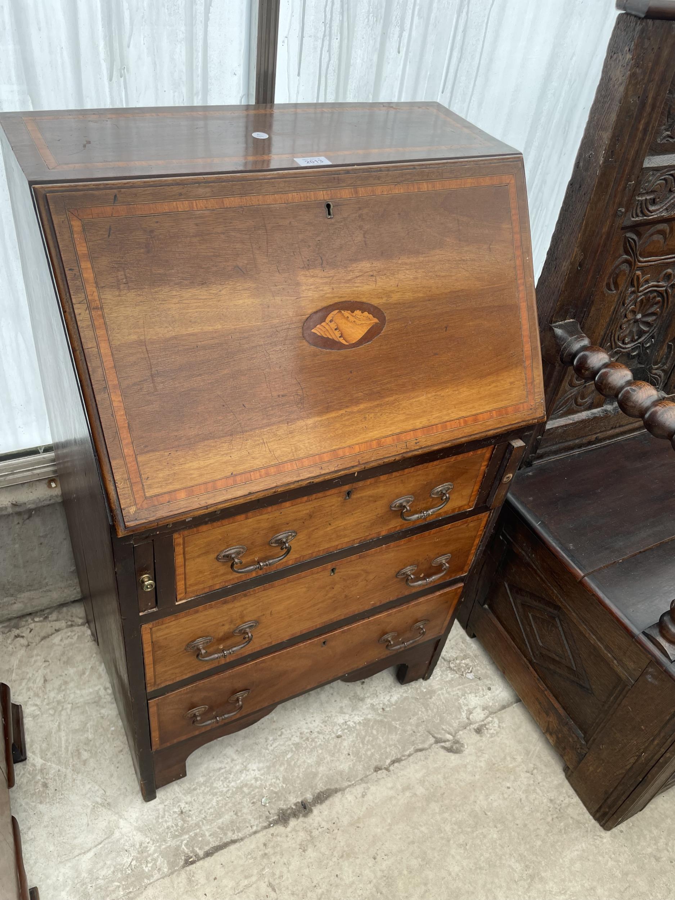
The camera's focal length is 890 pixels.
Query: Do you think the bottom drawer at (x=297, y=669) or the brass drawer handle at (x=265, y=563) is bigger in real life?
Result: The bottom drawer.
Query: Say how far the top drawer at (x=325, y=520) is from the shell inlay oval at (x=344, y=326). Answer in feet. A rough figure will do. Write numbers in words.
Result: One foot.
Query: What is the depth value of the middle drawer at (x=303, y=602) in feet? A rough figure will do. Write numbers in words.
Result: Five feet.
